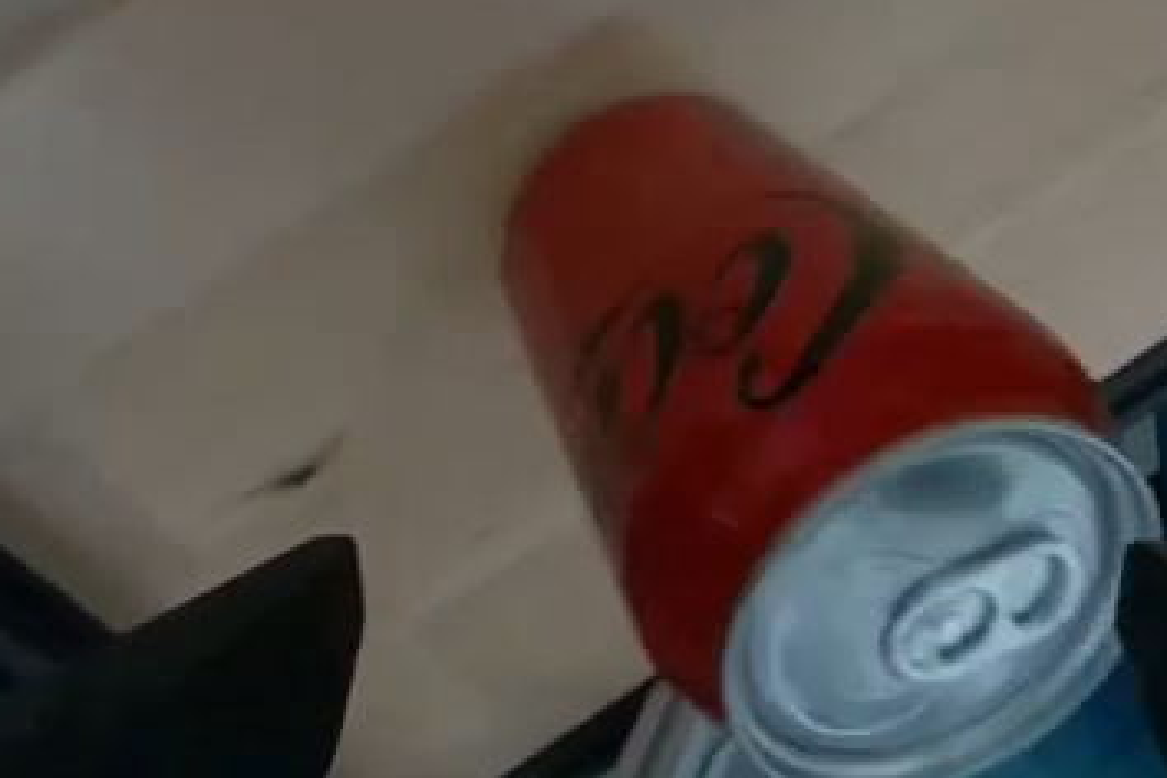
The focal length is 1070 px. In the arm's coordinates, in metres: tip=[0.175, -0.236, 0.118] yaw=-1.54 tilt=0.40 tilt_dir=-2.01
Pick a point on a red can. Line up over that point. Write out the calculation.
Red can: at (740, 384)
Spot straight below the gripper: (667, 454)
Gap right in the image ≈ 0.010 m
Gap up in the image ≈ 0.008 m
Image right, in the arm's axes = (cos(yaw), sin(yaw)) = (cos(-1.54), sin(-1.54)) = (0.031, -1.000)
Image up, in the arm's axes = (-sin(yaw), cos(yaw)) = (1.000, 0.031)
Move = gap right × image right + gap up × image up = 0.010 × (0.031, -1.000) + 0.008 × (1.000, 0.031) = (0.008, -0.010) m
New position = tip + move = (0.175, -0.236) + (0.008, -0.010) = (0.183, -0.246) m
Length of the move = √(0.008² + (-0.010)²) = 0.013 m
Lined up before moving (within 0.02 m)? 0.013 < 0.02, so yes
